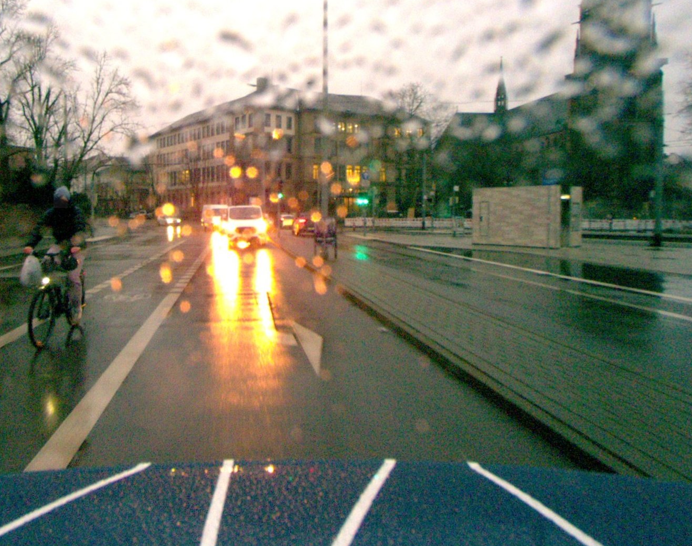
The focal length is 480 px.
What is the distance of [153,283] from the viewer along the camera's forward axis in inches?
436

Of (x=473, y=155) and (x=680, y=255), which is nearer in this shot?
(x=680, y=255)

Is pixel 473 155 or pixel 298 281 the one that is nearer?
pixel 298 281

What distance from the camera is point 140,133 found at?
36.1m

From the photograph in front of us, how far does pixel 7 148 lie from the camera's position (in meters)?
33.9

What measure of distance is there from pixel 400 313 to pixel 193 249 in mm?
15324

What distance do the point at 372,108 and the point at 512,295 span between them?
56032 millimetres

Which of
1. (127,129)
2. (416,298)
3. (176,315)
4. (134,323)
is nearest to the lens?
(134,323)

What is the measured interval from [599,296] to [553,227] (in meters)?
12.7

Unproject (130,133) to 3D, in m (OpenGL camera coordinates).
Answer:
(-17.04, 10.93, -34.08)

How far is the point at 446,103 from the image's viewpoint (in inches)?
2752

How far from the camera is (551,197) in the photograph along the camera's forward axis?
19.8 meters

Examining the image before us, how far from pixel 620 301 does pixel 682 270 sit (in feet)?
25.3

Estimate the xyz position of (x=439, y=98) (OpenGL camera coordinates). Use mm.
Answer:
(12408, 25136, -71333)

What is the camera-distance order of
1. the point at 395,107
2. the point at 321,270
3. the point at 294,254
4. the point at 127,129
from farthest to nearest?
the point at 395,107 → the point at 127,129 → the point at 294,254 → the point at 321,270

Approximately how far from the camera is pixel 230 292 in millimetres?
9858

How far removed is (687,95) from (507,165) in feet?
83.6

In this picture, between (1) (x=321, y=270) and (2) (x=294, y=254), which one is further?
(2) (x=294, y=254)

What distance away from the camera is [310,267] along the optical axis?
13.5m

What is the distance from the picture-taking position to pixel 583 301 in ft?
34.9

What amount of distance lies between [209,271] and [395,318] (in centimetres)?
762

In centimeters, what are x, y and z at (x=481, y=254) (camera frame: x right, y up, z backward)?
(613, 103, -2552)

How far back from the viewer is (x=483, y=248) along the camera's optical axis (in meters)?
25.4
